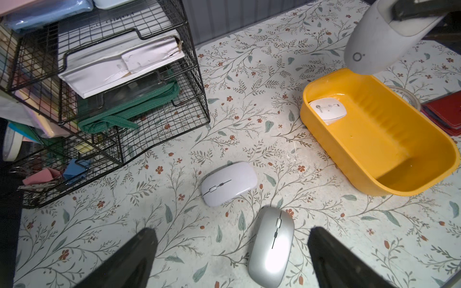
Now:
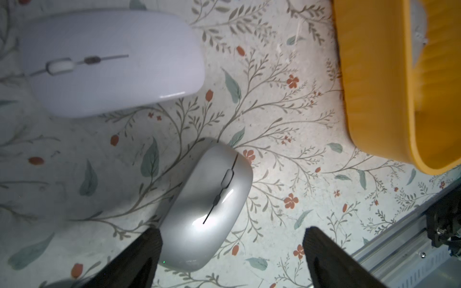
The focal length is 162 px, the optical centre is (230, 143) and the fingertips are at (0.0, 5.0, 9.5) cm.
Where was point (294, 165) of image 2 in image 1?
[322, 214]
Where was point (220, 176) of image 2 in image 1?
[274, 222]
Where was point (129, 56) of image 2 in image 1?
[231, 180]
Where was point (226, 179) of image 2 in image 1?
[278, 224]
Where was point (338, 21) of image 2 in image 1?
[314, 134]
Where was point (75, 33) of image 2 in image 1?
[216, 177]
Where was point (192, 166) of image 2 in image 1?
[260, 221]
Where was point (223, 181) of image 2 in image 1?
[277, 225]
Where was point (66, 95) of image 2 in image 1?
[214, 198]
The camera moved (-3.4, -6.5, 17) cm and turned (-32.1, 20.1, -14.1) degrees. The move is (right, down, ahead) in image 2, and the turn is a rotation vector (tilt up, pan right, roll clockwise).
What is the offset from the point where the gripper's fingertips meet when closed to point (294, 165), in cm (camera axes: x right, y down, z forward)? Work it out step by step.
In image 1: (322, 214)
Lens distortion: small
With the camera's turn undone = (322, 214) rotated by (32.1, -20.1, 14.1) degrees = (246, 127)
Disparity in x = 246 − 294 = -48 px
Pixels from centre = 246 − 230 = 16 px
Depth = (focal length × move right − pixels from centre × move ahead) / disparity = (162 × (-3.4) − 16 × 17) / (-48) = (-550.8 − 272) / (-48) = -822.8 / (-48) = 17.1 cm
Right of the camera = (x − centre x) × depth / focal length = (294 − 230) × 17.1 / 162 = 6.8 cm
Down from the camera = (y − centre y) × depth / focal length = (165 − 143) × 17.1 / 162 = 2.3 cm
From the fingertips = (right, down, depth) − fingertips = (6.8, 2.3, 17.1) − (0.0, 5.0, 9.5) = (6.8, -2.7, 7.6) cm
Is that point where the fingertips would close? no
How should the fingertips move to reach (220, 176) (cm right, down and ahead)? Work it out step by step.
In image 1: (274, 222)
Lens distortion: small, but non-square pixels can throw off triangulation
Depth ≈ 13.4 cm
Right of the camera ≈ -0.8 cm
Down from the camera ≈ 2.5 cm
From the fingertips = (right, down, depth) − fingertips = (-0.8, 2.5, 13.4) − (0.0, 5.0, 9.5) = (-0.8, -2.5, 3.9) cm
Is that point where the fingertips would close? no
